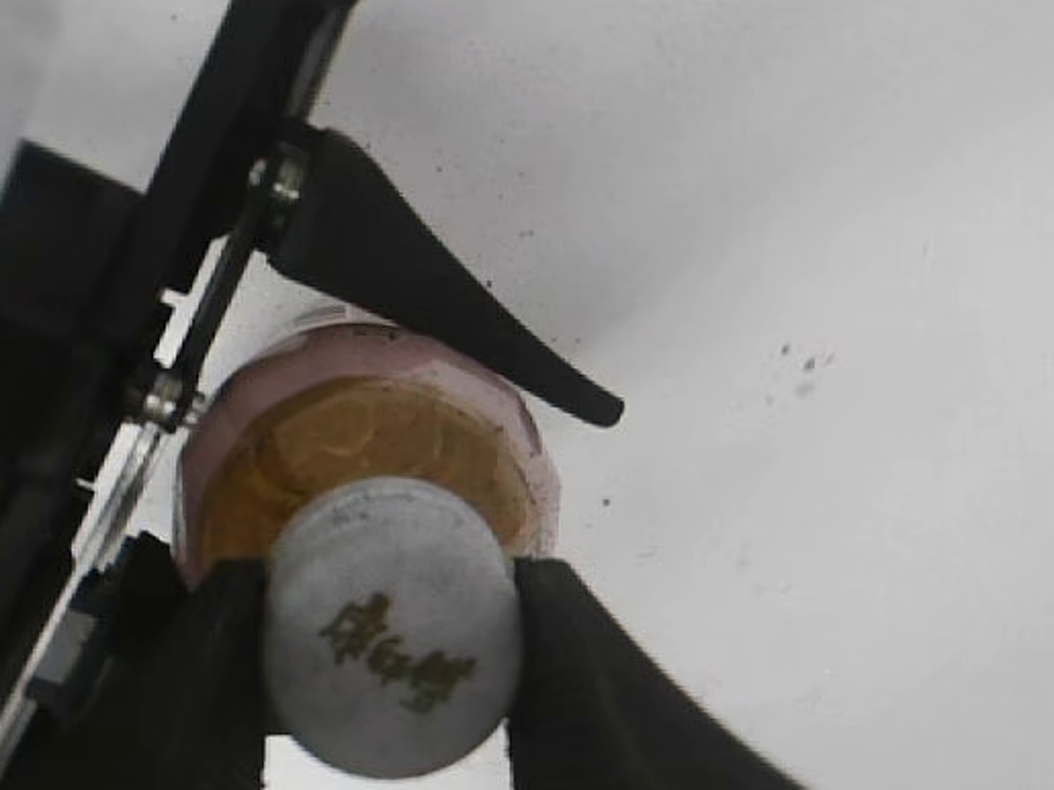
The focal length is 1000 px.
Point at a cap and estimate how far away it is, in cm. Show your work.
Position in the image: (393, 653)
Endpoints: (391, 477), (391, 778)
Apparent size = 778 - 477 = 301 px
Physical size ≈ 3.3 cm
Distance = focal length * physical size / apparent size = 1000 * 3.3 / 301 = 11.0 cm
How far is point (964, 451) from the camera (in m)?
0.33
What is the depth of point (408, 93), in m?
0.30
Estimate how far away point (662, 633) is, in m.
0.34
